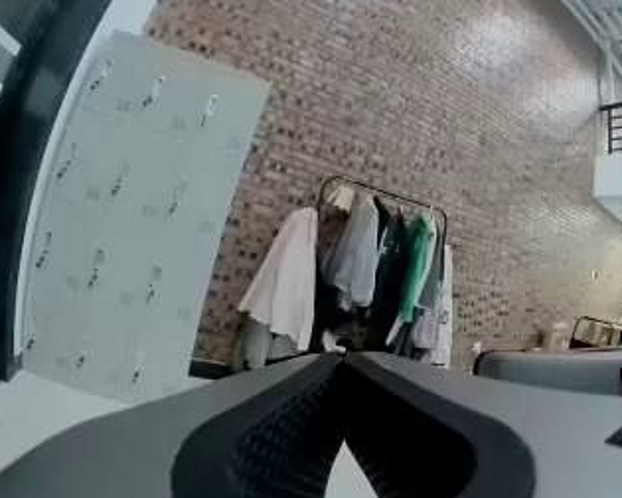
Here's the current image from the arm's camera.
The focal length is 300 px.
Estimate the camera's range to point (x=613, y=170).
~3.02 meters
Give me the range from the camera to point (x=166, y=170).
~1.37 meters
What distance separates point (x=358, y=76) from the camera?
~2.00 meters
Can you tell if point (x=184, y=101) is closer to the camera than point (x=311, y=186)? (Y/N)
Y
